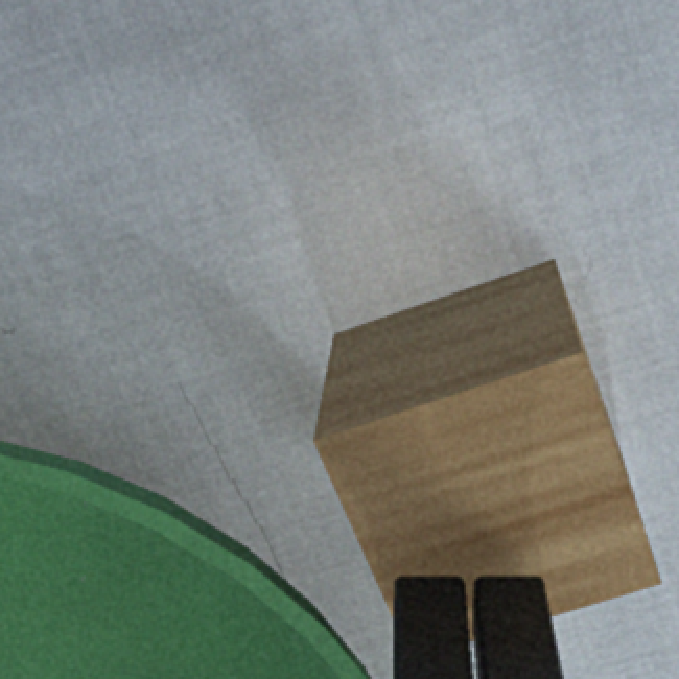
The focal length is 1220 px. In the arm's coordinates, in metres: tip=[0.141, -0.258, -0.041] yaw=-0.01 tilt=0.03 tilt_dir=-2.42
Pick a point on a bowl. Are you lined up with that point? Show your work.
Bowl: pixel (34, 650)
Spot straight below the gripper: (468, 596)
Gap right in the picture ≈ -0.072 m
Gap up in the picture ≈ -0.034 m
Picture right, in the arm's axes = (cos(yaw), sin(yaw)) = (cos(-0.01), sin(-0.01)) = (1.000, -0.010)
Picture up, in the arm's axes = (-sin(yaw), cos(yaw)) = (0.010, 1.000)
Move = gap right × picture right + gap up × picture up = -0.072 × (1.000, -0.010) + (-0.034) × (0.010, 1.000) = (-0.072, -0.033) m
Goal = tip + move = (0.141, -0.258) + (-0.072, -0.033) = (0.069, -0.291) m
Length of the move = √((-0.072)² + (-0.033)²) = 0.079 m
Lined up (within 0.02 m)? 0.079 ≥ 0.02, so no
